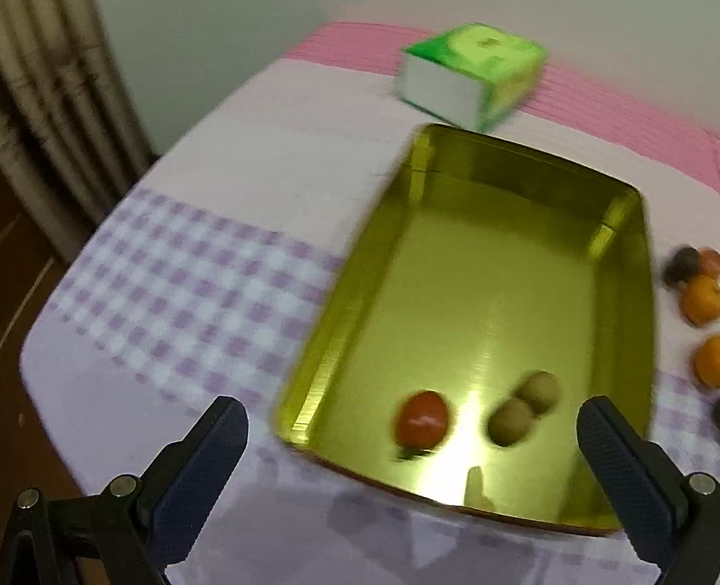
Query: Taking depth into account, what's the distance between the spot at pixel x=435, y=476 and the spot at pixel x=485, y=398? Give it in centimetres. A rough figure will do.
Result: Around 5cm, point to point.
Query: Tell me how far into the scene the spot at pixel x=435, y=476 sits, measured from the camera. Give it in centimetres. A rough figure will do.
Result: It's about 19cm away.
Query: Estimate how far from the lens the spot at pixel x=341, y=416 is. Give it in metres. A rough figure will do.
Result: That's 0.21m.
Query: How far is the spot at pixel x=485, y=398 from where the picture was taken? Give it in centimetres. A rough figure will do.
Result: 21cm from the camera.
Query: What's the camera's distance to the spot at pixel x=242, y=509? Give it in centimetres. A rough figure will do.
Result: That's 19cm.
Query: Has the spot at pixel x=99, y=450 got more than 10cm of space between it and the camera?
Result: yes
